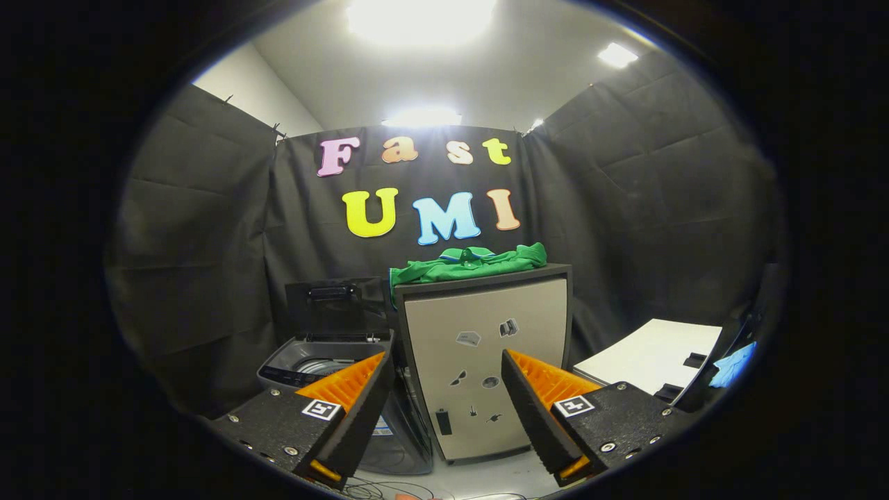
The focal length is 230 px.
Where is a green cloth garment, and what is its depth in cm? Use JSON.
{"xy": [510, 262], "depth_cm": 47.9}
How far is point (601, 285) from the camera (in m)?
0.99
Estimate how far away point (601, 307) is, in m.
0.98
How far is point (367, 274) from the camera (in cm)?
119.1
